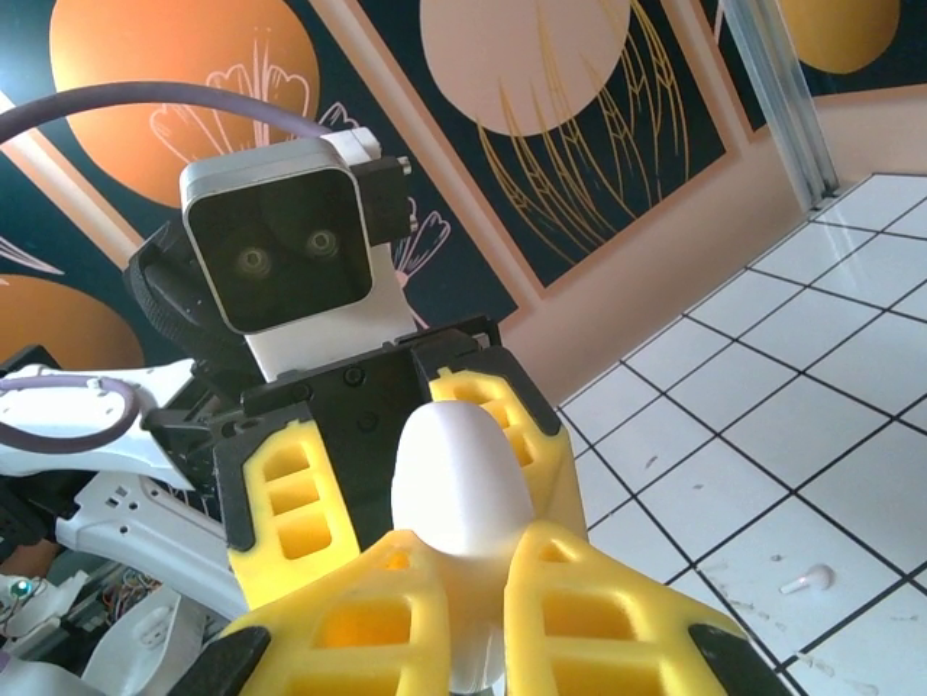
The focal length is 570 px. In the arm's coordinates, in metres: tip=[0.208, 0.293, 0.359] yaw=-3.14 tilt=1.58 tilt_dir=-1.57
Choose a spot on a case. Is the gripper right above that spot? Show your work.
Case: pixel (456, 471)
Where the gripper would land: (475, 565)
Gap right in the picture ≈ 0.005 m, after correcting for the viewing angle (in raw pixels, the point is left of the landing spot)
Gap up in the picture ≈ 0.004 m
Picture right, in the arm's axes = (cos(yaw), sin(yaw)) = (cos(-3.14), sin(-3.14)) = (-1.000, -0.002)
Picture up, in the arm's axes = (-sin(yaw), cos(yaw)) = (0.002, -1.000)
Move = gap right * picture right + gap up * picture up = 0.005 * (-1.000, -0.002) + 0.004 * (0.002, -1.000) = (-0.005, -0.004) m
Goal = tip + move = (0.208, 0.293) + (-0.005, -0.004) = (0.203, 0.289) m
Length of the move = sqrt((-0.005)^2 + (-0.004)^2) = 0.006 m
Lined up (within 0.02 m)? 0.006 < 0.02, so yes
